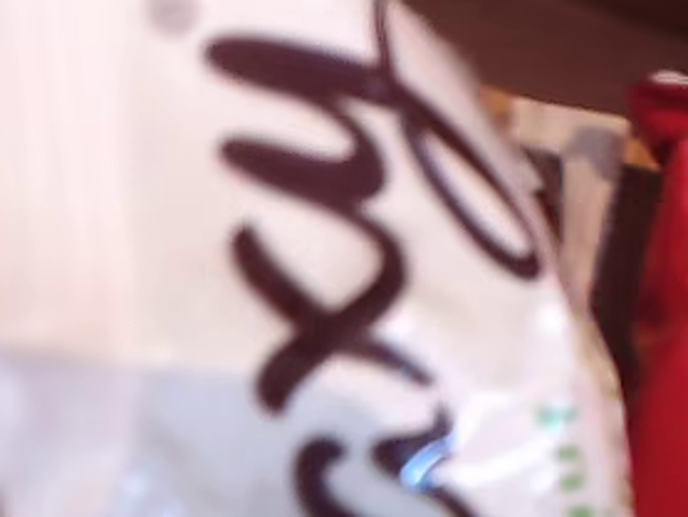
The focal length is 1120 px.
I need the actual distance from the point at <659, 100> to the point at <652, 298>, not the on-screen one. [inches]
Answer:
~1.0 in
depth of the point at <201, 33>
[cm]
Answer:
Roughly 6.8 cm.
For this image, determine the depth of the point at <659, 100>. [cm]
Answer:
Its depth is about 13.7 cm.
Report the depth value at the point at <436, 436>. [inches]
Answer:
Roughly 2.7 in from the viewpoint.
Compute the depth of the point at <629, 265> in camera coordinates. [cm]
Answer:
14.9 cm, roughly.
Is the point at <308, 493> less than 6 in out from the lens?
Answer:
yep
